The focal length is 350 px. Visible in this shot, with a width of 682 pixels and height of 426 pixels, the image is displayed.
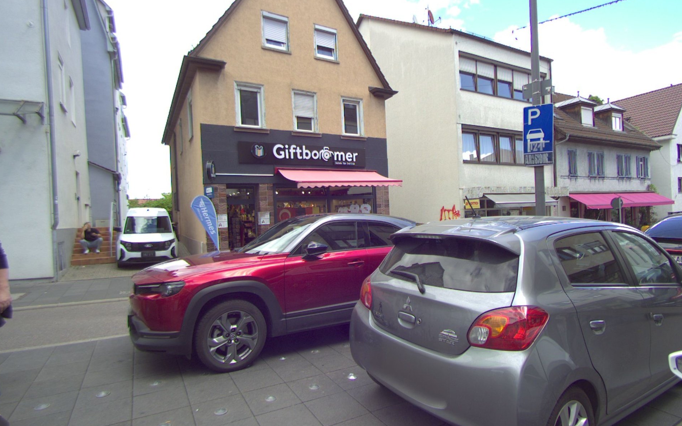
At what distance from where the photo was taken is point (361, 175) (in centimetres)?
1287

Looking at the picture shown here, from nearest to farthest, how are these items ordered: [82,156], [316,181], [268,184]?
1. [316,181]
2. [268,184]
3. [82,156]

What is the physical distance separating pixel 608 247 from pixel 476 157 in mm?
16537

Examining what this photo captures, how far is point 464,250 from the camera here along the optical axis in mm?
2262

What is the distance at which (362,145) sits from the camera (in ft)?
46.5

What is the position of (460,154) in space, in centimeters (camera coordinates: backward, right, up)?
(-1715, 580, 276)

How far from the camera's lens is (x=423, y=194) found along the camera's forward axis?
1914 centimetres

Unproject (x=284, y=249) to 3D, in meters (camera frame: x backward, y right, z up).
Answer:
(-3.92, -0.62, -0.38)

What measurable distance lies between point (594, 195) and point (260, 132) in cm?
2115

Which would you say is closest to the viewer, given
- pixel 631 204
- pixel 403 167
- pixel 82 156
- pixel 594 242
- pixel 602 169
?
pixel 594 242

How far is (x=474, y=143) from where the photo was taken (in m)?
18.1

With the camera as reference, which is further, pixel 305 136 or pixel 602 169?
pixel 602 169

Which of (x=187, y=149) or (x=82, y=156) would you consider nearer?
(x=187, y=149)

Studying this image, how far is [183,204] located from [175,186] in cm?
258

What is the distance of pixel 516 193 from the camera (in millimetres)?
17149

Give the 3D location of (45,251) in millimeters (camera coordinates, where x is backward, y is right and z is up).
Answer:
(-9149, -7592, -944)

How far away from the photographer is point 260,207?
39.6 feet

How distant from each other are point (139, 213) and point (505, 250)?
13.2 meters

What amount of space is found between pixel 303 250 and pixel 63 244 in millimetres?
10705

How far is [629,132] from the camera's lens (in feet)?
85.7

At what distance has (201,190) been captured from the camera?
11.1 metres

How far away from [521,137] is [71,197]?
47.8 feet

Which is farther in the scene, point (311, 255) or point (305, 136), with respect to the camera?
point (305, 136)
